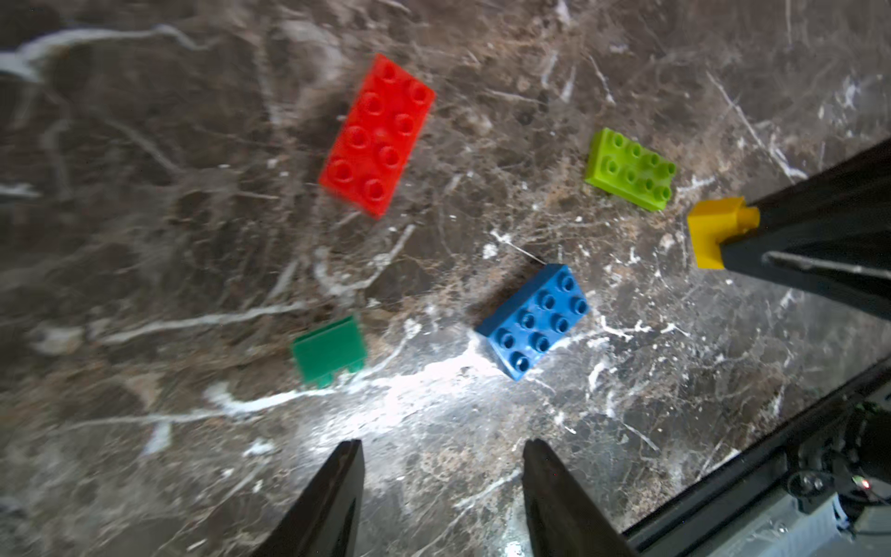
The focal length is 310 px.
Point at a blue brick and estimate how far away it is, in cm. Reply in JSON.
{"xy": [533, 320], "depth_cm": 17.4}
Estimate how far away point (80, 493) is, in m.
0.13
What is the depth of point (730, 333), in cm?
26.1
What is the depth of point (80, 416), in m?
0.13
